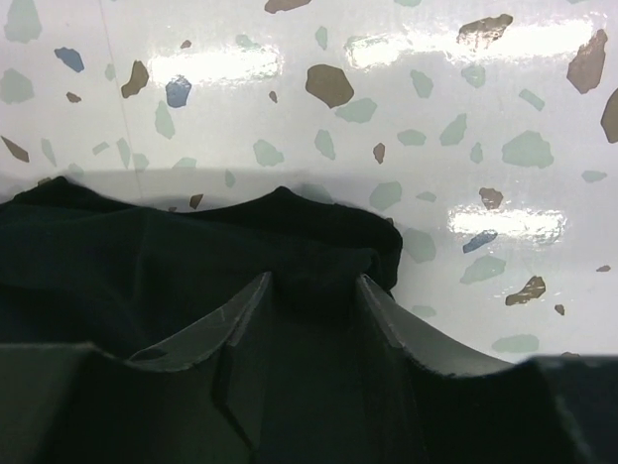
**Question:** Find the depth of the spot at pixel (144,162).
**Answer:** Approximately 198 millimetres.

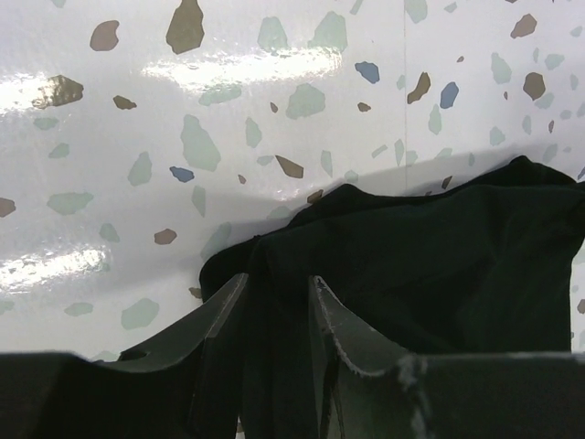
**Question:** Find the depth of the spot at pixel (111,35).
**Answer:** Approximately 141 millimetres.

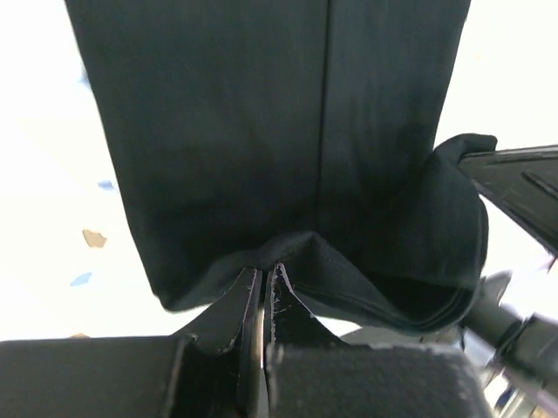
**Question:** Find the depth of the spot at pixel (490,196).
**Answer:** Approximately 200 millimetres.

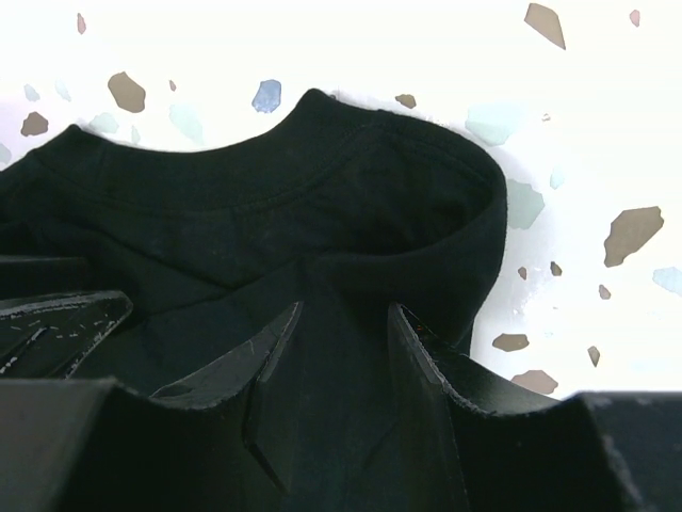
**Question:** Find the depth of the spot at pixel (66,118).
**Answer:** Approximately 202 millimetres.

